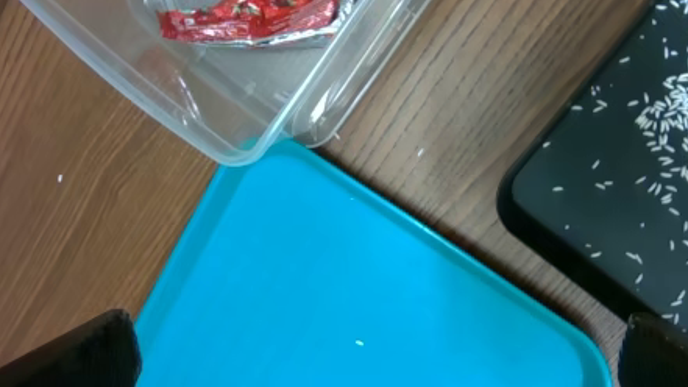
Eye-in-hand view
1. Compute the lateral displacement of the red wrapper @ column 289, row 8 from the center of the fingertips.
5.8 cm to the left
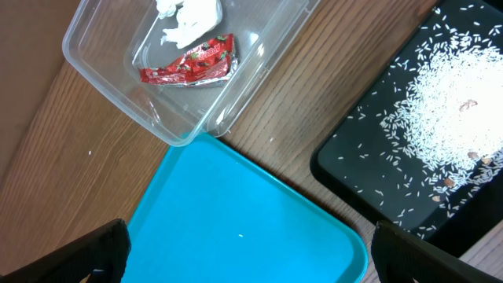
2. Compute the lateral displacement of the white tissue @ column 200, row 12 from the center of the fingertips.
6.2 cm to the left
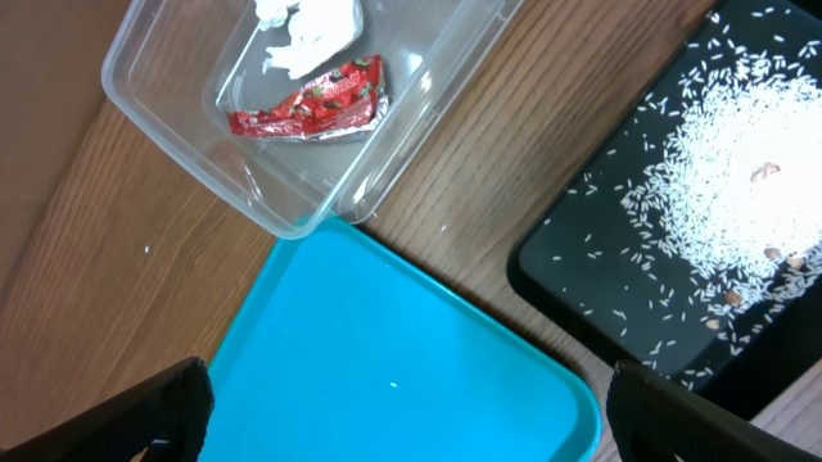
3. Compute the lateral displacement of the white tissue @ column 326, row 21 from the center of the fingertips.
6.2 cm to the left
